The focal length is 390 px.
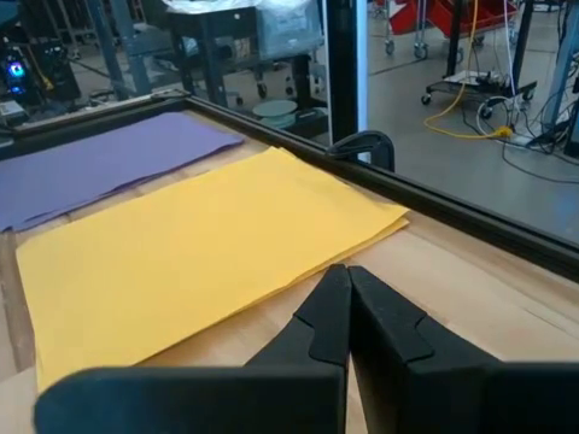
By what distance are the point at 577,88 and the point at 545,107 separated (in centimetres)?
18.5

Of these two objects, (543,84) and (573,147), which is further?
(543,84)

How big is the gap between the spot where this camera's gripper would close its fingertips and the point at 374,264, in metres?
0.213

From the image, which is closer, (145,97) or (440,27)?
(145,97)

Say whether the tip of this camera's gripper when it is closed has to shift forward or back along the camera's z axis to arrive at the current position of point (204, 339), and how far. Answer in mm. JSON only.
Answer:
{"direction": "forward", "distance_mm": 160}

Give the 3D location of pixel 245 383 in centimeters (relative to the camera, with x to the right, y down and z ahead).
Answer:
(-0.4, 1.5, 3.5)

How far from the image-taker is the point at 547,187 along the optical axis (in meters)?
1.806

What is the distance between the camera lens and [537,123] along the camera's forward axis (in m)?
2.392

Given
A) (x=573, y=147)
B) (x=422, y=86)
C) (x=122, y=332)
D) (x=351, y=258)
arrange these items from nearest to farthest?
(x=122, y=332) → (x=351, y=258) → (x=573, y=147) → (x=422, y=86)

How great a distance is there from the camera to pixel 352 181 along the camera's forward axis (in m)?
0.432

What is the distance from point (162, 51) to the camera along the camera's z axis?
2.683m

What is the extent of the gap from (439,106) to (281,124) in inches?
50.41

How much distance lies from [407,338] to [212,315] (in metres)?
0.236

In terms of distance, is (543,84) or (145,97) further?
(543,84)

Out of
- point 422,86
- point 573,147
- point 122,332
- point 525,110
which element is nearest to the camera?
point 122,332

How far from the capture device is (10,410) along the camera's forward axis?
9.52 inches

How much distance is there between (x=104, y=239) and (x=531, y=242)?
379 millimetres

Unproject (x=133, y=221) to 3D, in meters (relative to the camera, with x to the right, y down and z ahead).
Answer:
(-0.158, 0.004, 0.410)

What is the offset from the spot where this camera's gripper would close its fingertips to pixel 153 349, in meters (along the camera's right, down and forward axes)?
(-0.107, 0.068, 0.157)

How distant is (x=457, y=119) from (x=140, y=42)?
86.71 inches

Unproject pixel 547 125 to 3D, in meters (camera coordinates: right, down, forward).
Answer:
(1.523, -0.539, 2.219)

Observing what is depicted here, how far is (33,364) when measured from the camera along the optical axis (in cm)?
26.9

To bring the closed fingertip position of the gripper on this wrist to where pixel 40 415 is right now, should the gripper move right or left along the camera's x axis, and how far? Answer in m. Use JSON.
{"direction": "left", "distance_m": 0.041}

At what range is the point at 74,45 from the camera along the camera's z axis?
3776 mm

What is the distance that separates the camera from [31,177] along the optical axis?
1.746ft

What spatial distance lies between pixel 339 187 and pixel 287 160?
0.321 ft

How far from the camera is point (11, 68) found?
3.350 meters
